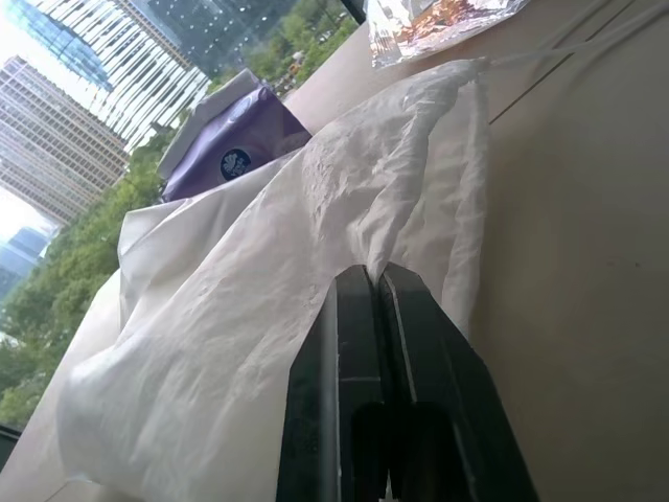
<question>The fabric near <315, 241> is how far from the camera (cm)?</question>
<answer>Depth: 13.2 centimeters.</answer>
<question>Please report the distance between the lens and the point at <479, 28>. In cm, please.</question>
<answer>It's roughly 23.6 centimeters from the lens.</answer>
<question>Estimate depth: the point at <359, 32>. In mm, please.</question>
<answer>Estimated at 468 millimeters.</answer>
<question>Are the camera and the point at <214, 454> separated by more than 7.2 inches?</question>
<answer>no</answer>
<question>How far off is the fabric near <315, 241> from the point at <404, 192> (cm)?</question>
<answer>Just about 3.8 centimeters.</answer>
